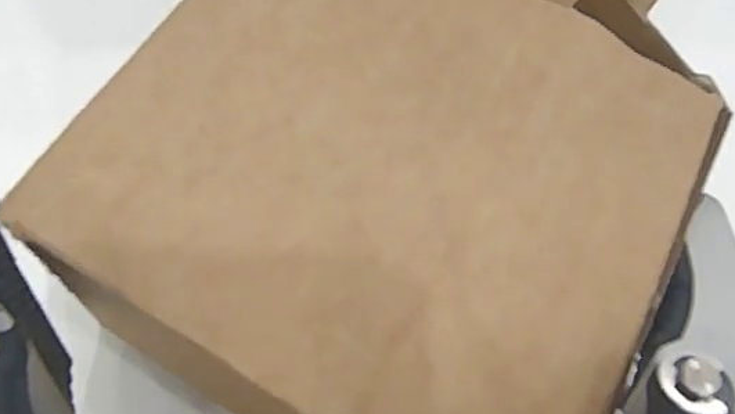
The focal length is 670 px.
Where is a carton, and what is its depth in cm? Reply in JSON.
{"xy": [357, 237], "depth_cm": 8.6}
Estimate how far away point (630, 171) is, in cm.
10.0
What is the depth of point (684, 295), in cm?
9.5
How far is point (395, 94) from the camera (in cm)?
9.7
